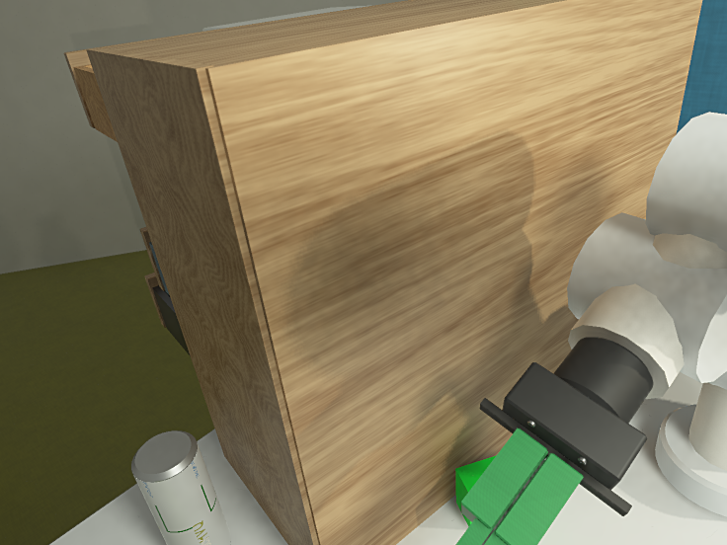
**Question:** please estimate depth for the can at (183, 500)
a) 278 millimeters b) 435 millimeters c) 1065 millimeters d) 681 millimeters
**Answer:** b

**Question:** How far is the surface at (174, 90) from me, looking through this camera?
a) 273 millimeters b) 71 millimeters c) 139 millimeters d) 36 millimeters
**Answer:** a

**Question:** Please report the distance between the lens and the surface at (168, 463).
a) 427 millimeters b) 285 millimeters c) 640 millimeters
**Answer:** a

**Question:** Compared with the surface at (640, 195), is the surface at (547, 153) farther from the camera?
a) No b) Yes
**Answer:** a

**Question:** Tell me how far it is between the surface at (547, 153) and the can at (183, 500).
a) 706 millimeters b) 138 millimeters c) 238 millimeters d) 410 millimeters
**Answer:** d

